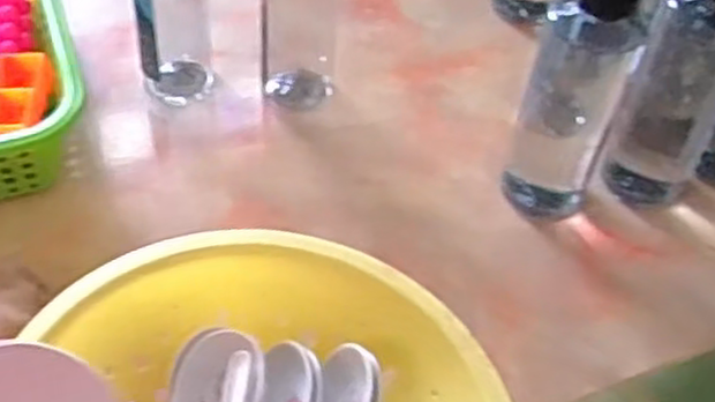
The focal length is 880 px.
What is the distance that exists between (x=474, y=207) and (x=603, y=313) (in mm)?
105

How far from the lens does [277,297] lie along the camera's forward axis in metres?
0.487

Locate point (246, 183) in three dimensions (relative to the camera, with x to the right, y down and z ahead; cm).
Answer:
(-7.5, -1.2, 58.2)

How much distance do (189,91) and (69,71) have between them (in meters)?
0.124

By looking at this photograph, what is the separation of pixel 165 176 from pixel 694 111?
344 millimetres

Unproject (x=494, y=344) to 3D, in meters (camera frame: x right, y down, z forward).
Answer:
(0.079, 0.084, 0.527)

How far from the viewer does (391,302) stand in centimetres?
47.0

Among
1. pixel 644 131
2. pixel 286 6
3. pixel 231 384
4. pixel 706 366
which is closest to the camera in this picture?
pixel 231 384

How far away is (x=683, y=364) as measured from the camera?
0.522 meters

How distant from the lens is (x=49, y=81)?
543 mm

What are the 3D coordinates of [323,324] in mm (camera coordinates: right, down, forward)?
(-20, 68, 490)

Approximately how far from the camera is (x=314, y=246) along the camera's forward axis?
477 millimetres

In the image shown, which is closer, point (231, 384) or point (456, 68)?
point (231, 384)

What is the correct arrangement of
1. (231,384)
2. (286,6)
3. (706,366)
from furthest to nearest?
(286,6)
(706,366)
(231,384)

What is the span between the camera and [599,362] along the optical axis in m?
0.520

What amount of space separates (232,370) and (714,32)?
33.8 cm

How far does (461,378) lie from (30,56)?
0.336 m

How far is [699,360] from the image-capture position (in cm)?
52.3

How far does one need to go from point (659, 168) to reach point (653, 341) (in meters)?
0.123

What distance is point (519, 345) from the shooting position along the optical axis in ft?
1.724

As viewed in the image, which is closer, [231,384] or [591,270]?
[231,384]

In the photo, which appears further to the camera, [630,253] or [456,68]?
[456,68]

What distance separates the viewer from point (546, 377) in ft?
1.688
